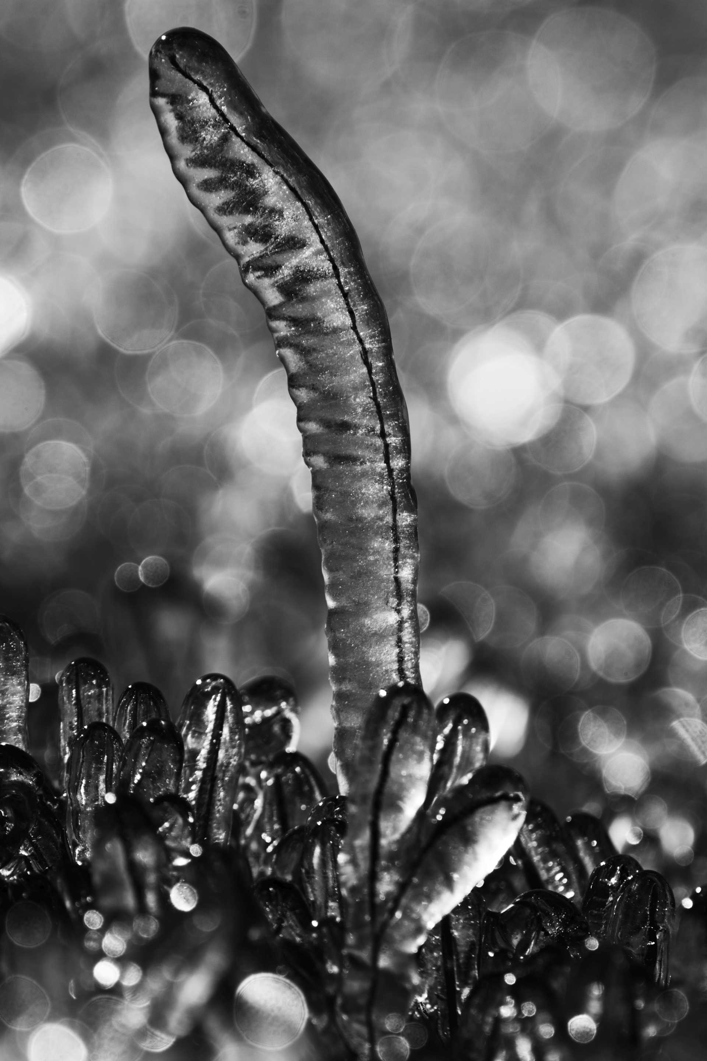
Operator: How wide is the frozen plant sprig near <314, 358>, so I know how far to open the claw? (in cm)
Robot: Best guess: 0.5 cm.
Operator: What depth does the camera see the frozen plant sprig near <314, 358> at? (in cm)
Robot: Estimated at 7.0 cm.
